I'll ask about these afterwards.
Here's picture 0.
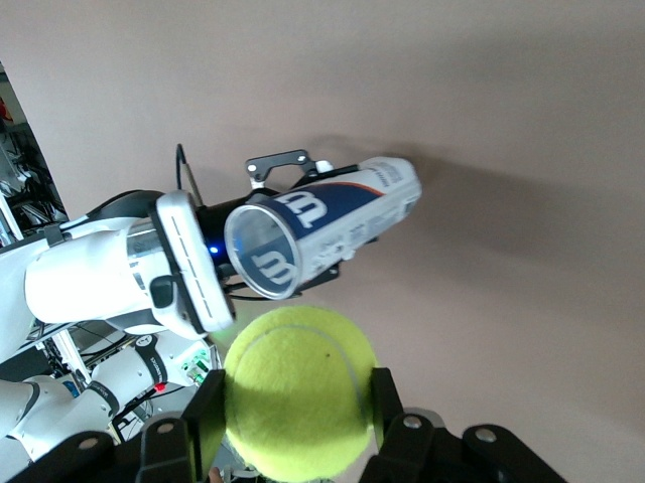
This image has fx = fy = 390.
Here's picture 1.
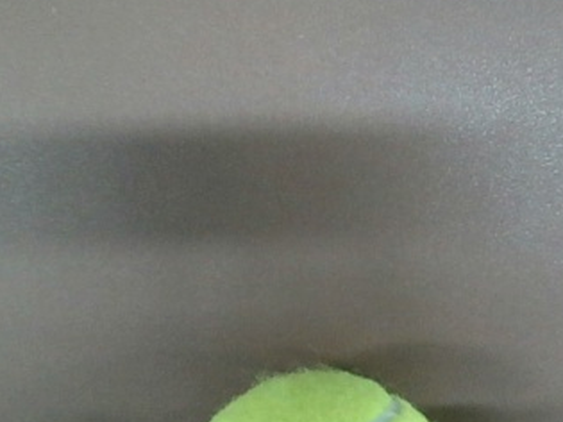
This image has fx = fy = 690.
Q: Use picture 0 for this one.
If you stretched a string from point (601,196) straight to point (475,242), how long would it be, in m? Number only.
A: 0.124
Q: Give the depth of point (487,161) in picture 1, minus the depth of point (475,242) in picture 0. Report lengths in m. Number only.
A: -0.250
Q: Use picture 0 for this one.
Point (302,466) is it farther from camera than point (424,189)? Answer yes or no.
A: no
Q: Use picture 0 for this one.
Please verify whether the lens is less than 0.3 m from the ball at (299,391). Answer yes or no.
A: yes
